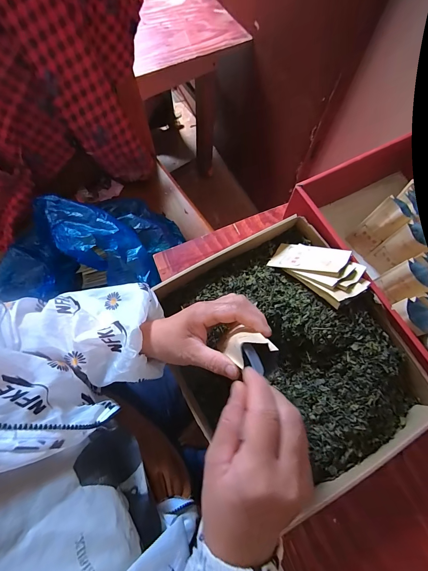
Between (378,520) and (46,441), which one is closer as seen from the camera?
(46,441)

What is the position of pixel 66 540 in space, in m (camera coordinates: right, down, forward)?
(-0.105, 0.182, 0.198)

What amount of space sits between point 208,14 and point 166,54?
236mm

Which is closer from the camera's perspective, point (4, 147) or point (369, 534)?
point (369, 534)

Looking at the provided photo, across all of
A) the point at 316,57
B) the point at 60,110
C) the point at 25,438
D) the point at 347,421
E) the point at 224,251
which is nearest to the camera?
the point at 25,438

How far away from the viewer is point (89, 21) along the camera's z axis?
474 millimetres

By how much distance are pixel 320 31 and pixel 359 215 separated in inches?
19.93

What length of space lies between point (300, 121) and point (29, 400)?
0.988 m

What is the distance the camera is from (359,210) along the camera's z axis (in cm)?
52.7

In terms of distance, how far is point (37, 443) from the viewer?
0.699ft

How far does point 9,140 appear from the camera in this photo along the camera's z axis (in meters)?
0.532

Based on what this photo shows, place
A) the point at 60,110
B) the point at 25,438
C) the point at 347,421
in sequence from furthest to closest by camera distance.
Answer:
the point at 60,110 > the point at 347,421 > the point at 25,438

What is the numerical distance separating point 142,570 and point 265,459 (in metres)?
0.141

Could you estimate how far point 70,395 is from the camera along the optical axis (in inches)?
11.30

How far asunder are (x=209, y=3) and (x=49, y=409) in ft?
3.829

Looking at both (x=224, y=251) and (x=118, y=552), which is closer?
(x=118, y=552)

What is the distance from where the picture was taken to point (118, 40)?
0.532m

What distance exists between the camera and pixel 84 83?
1.651ft

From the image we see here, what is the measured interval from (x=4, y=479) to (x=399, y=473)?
47.6cm

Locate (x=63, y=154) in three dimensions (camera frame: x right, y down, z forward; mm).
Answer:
(-330, -287, 609)

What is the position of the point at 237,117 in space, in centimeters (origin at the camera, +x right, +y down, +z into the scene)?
(8.9, -64.5, 106.9)

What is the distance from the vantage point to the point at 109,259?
479 mm

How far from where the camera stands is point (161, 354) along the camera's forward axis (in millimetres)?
311
